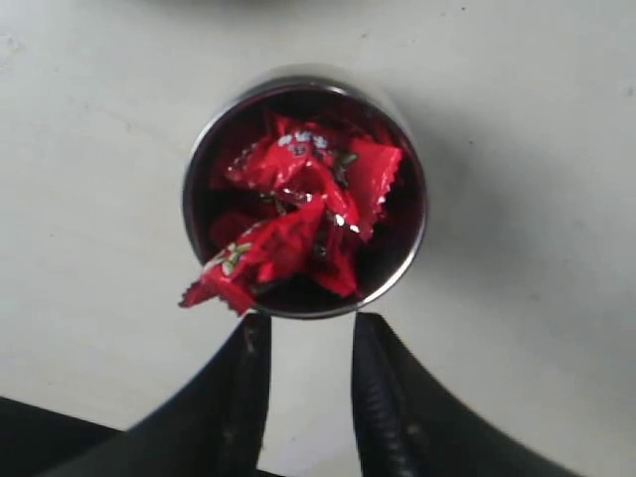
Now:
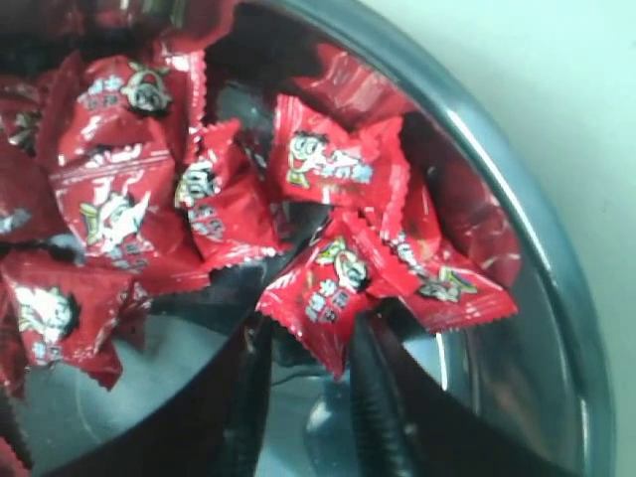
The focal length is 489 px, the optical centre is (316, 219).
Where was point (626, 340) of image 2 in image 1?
out of view
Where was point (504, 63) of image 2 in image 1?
out of view
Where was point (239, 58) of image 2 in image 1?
out of view
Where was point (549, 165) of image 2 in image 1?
out of view
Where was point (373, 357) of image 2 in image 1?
on the gripper
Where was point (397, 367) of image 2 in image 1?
on the gripper
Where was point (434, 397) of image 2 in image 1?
on the gripper
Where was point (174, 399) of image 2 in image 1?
on the gripper
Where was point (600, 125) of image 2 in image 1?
out of view
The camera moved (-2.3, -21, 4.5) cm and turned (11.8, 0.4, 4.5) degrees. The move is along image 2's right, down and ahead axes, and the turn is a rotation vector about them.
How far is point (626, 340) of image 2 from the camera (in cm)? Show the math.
Match in image 1: out of view, so can't triangulate
Estimated depth ~ 14.1 cm
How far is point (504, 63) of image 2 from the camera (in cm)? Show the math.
Match in image 1: out of view, so can't triangulate
Estimated depth ~ 13.3 cm
